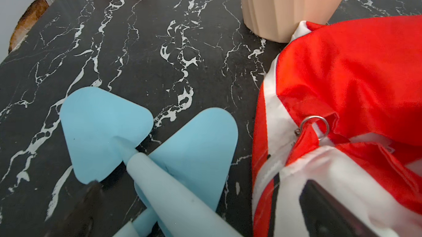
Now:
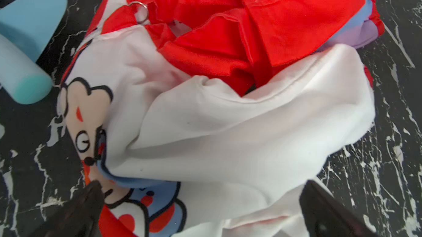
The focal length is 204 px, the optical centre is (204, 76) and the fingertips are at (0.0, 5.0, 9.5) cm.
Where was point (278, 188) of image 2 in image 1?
out of view
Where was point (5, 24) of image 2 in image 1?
[168, 161]
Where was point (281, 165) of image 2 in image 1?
out of view
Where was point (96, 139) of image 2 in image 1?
out of view
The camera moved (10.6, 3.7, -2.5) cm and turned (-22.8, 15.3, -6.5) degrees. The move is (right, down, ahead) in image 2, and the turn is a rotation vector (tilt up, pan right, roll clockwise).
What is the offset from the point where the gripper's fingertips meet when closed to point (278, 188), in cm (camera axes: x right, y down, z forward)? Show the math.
In image 1: out of view, so can't triangulate
Depth: about 14.4 cm
Right of the camera: about 5.2 cm
Down from the camera: about 7.4 cm
From the fingertips = (right, down, depth) - fingertips = (5.2, 7.4, 14.4) - (0.0, 5.0, 9.5) = (5.2, 2.4, 4.9) cm
Is that point where the fingertips would close? no
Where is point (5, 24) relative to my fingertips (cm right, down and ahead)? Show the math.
In image 1: (168, 161)
Lens distortion: small
Without the rotation = (168, 161) rotated by (22.8, -15.3, 6.5) degrees = (107, 71)
Disparity in x = 107 - 5 = 102 px
Pixels from centre = 107 - 204 = -97 px
Depth = (focal length * move right - pixels from centre * move ahead) / disparity = (204 * 10.6 - (-97) * (-2.5)) / 102 = (2162.4 - 242.5) / 102 = 1919.9 / 102 = 18.8 cm
Right of the camera: about -18.4 cm
Down from the camera: about -4.5 cm
From the fingertips = (right, down, depth) - fingertips = (-18.4, -4.5, 18.8) - (0.0, 5.0, 9.5) = (-18.4, -9.5, 9.3) cm
Is that point where the fingertips would close? no
